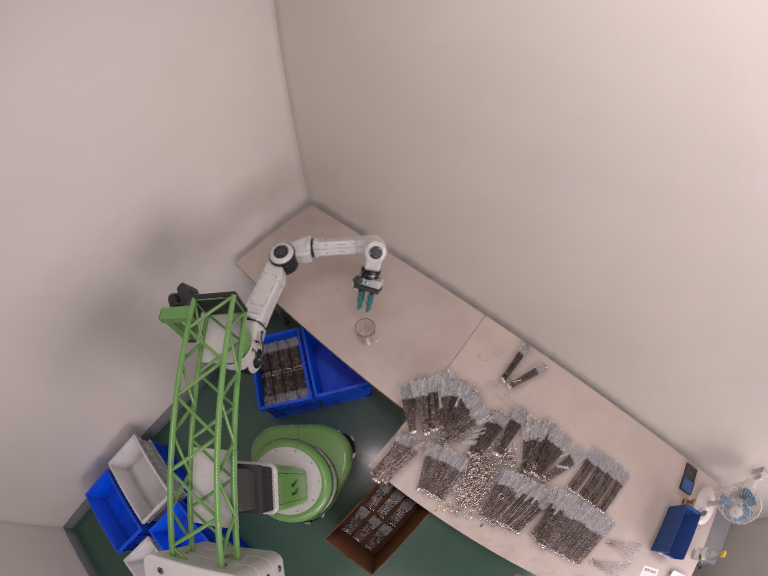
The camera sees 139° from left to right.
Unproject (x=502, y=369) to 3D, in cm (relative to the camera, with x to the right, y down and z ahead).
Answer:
(48.8, 33.5, 121.0)

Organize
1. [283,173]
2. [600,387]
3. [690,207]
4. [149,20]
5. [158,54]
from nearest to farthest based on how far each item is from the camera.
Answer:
[690,207]
[149,20]
[158,54]
[600,387]
[283,173]

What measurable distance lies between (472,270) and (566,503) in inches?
39.88

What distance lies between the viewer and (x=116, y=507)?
113.8 centimetres

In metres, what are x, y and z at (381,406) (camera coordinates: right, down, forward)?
(-0.015, 0.716, 1.819)

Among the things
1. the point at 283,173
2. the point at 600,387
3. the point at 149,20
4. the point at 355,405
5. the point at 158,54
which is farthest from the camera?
the point at 355,405

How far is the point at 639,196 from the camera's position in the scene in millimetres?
596

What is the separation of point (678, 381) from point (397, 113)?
143.2 cm

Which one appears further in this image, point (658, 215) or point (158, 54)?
point (158, 54)

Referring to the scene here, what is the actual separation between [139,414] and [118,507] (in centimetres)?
69.9

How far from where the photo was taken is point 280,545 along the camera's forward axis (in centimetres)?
131.7

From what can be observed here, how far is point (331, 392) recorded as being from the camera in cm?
159.2

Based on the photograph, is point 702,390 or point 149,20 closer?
point 149,20

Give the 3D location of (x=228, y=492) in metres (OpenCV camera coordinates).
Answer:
(-0.366, 0.482, 0.574)

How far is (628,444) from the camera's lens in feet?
3.211

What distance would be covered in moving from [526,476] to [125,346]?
6.136 feet

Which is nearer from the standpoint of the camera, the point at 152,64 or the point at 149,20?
the point at 149,20

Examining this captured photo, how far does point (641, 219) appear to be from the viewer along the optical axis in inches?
24.70

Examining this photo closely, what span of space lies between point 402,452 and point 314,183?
1.374m

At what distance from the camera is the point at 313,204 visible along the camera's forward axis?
1.793 m

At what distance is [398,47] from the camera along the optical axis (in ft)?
2.494

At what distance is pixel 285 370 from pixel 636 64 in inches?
77.86

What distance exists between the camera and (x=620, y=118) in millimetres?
511
